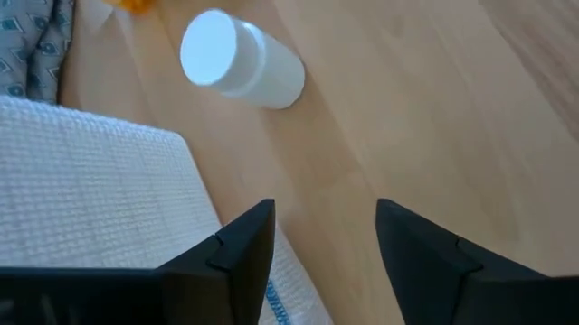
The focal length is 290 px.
In three-dimensional space, how far apart are the spot at pixel (x=414, y=86) and the roll at pixel (x=100, y=199), in cm? No need to be exact. Answer: approx 19 cm
please estimate depth for the spot at pixel (x=129, y=153)
(in cm) No need to be exact. Answer: The spot at pixel (x=129, y=153) sits about 20 cm away.
Tell me if the spot at pixel (x=362, y=90) is nearer to the camera than 30 cm. Yes or no? Answer: Yes.
Relative to the camera, is the spot at pixel (x=319, y=93) nearer than the roll at pixel (x=100, y=199)? Yes or no? Answer: No.
Quick one: depth of the spot at pixel (x=414, y=86), in cm? No need to be exact. Answer: 17 cm from the camera.
Which is the more distant of the spot at pixel (x=21, y=301) and the spot at pixel (x=80, y=170)? Answer: The spot at pixel (x=80, y=170) is the farther one.
Tell me the distance from the viewpoint to the spot at pixel (x=122, y=159). (in cm) No need to be exact. Answer: 19 cm from the camera.
